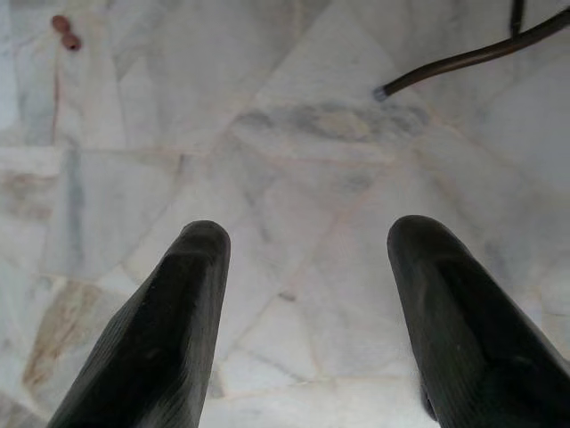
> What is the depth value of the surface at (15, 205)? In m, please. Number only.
0.92
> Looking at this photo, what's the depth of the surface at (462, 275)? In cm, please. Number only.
7
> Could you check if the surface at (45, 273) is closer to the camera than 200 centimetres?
yep
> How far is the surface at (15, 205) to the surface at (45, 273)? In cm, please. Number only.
21
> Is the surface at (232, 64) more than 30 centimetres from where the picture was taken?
yep
